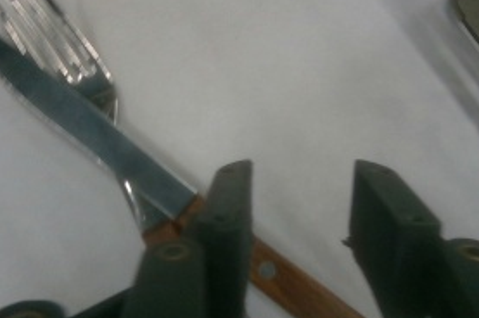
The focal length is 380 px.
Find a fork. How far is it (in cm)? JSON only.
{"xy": [44, 35], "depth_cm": 15.2}
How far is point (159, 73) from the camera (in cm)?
15.3
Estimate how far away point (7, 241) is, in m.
0.141
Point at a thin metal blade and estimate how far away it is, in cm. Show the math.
Location: (57, 99)
Opposite edges: (67, 131), (90, 104)
Size in pixels = √((90 - 67)² + (131 - 104)²) = 35 px
Actual size ≈ 1.4 cm
Depth = focal length · actual size / size in pixels = 380 · 1.4 / 35 = 15.2 cm
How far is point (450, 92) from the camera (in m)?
0.160
